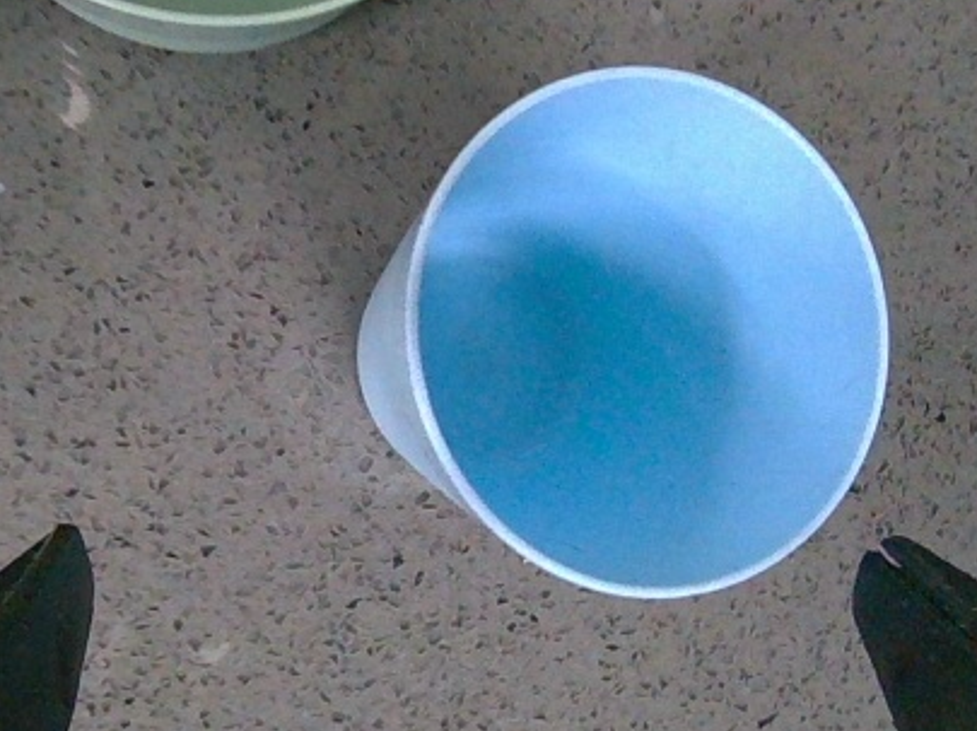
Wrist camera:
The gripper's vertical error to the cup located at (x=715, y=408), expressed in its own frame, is 2.3 cm down.
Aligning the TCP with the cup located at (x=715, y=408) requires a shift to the right.
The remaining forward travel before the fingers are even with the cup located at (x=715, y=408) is 6.6 cm.
